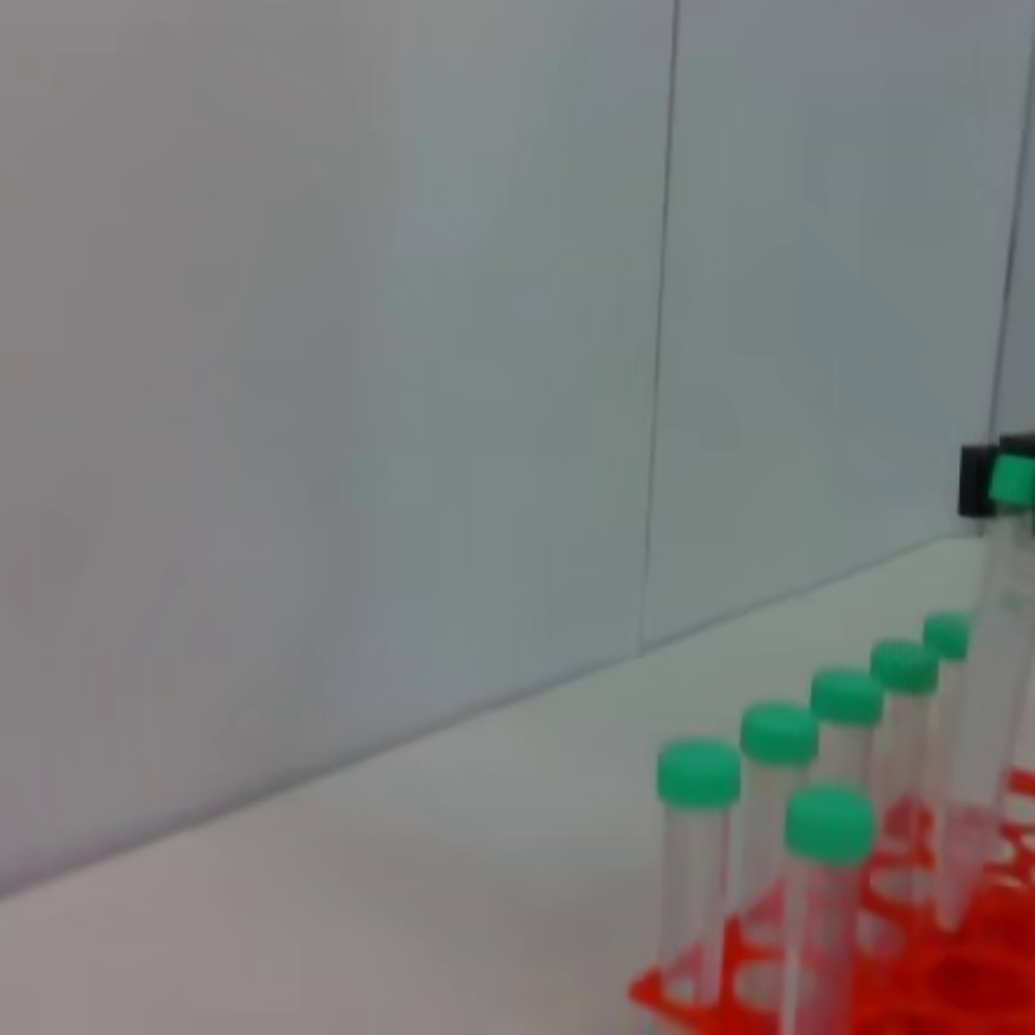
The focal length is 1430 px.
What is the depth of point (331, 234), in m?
0.53
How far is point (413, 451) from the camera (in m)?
0.59
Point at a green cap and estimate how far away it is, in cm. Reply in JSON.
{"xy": [828, 821], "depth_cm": 32.6}
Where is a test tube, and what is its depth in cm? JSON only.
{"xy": [776, 739], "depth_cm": 37.4}
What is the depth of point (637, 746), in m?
0.64
